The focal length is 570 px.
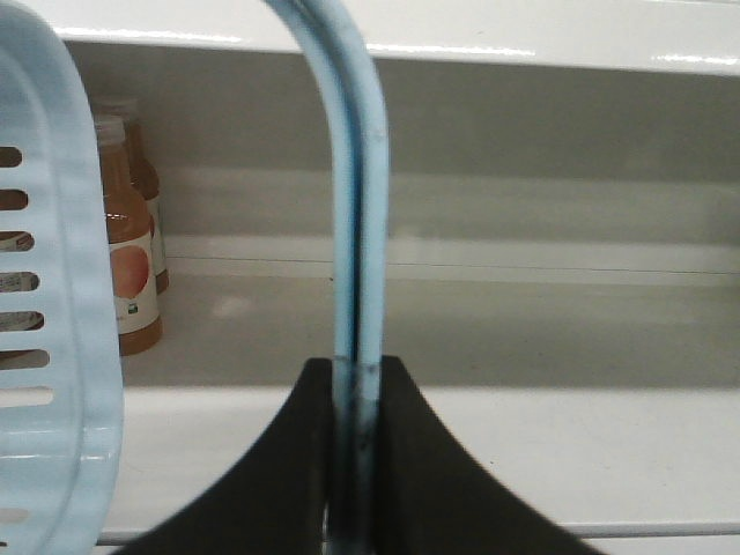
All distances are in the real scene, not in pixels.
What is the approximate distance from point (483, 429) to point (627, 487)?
97 mm

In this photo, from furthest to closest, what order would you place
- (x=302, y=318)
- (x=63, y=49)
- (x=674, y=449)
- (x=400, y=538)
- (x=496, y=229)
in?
(x=496, y=229)
(x=302, y=318)
(x=674, y=449)
(x=63, y=49)
(x=400, y=538)

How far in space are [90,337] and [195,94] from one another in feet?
1.11

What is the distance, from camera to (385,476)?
92mm

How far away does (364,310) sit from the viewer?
10.0 cm

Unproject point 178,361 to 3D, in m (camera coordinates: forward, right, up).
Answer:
(0.460, -0.148, -0.088)

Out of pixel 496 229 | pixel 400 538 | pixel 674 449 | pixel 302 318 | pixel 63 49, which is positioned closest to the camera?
pixel 400 538

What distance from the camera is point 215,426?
0.41m

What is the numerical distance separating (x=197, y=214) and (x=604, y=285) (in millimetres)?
453

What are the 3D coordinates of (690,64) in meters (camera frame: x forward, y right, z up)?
(0.226, 0.129, 0.074)

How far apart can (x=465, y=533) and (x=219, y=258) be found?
0.56 metres

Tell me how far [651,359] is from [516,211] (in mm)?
199

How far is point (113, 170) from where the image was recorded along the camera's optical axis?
42.7 centimetres

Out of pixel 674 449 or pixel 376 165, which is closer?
pixel 376 165

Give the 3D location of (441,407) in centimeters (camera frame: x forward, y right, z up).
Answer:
(44.1, 6.1, -12.0)

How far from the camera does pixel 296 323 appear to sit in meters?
0.52

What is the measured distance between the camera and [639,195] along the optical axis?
638 millimetres

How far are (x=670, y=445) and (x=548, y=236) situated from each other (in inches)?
10.64

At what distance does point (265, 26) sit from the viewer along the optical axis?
0.20m

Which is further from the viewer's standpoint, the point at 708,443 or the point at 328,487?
the point at 708,443

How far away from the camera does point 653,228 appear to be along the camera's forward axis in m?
0.65

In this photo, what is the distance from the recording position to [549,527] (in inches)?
2.74

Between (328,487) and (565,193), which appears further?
(565,193)
